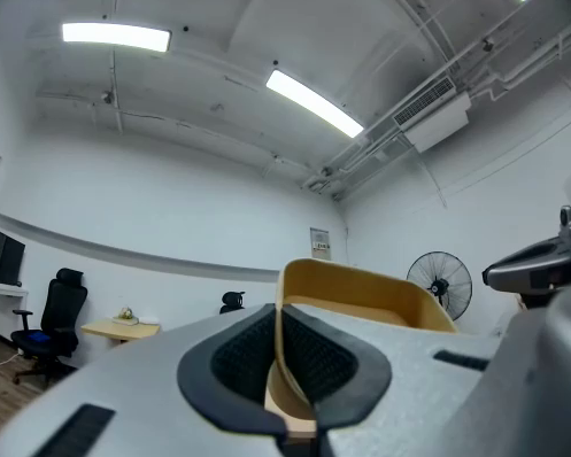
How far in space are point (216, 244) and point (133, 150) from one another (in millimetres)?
1742

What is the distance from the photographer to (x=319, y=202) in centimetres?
340.4

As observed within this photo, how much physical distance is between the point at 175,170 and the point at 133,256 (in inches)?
48.12

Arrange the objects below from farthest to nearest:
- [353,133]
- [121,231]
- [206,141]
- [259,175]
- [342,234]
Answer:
[342,234] → [259,175] → [206,141] → [353,133] → [121,231]

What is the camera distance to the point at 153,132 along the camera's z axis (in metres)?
1.859

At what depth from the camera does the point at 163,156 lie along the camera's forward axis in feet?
6.446

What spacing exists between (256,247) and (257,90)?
206.4cm

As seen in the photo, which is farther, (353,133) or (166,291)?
(353,133)

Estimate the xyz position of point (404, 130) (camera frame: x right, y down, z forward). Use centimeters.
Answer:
(165.4, -133.1, 191.7)

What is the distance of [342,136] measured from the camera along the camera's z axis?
2.496 meters

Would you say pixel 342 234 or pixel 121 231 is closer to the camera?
pixel 121 231

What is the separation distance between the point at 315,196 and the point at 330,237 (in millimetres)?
849

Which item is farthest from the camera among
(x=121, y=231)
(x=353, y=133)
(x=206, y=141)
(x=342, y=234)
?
(x=342, y=234)

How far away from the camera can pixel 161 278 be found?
5.422ft

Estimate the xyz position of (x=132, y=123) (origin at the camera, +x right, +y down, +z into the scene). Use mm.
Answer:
(-2072, -1425, 1630)

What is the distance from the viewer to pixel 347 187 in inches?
135.58

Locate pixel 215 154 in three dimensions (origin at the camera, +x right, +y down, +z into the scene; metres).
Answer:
(-1.084, -1.152, 2.432)

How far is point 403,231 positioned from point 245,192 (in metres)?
2.558

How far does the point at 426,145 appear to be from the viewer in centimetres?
203.6

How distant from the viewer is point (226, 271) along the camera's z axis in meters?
2.111

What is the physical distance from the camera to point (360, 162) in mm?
2796

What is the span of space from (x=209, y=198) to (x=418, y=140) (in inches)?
120.81

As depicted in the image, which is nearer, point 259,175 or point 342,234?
point 259,175
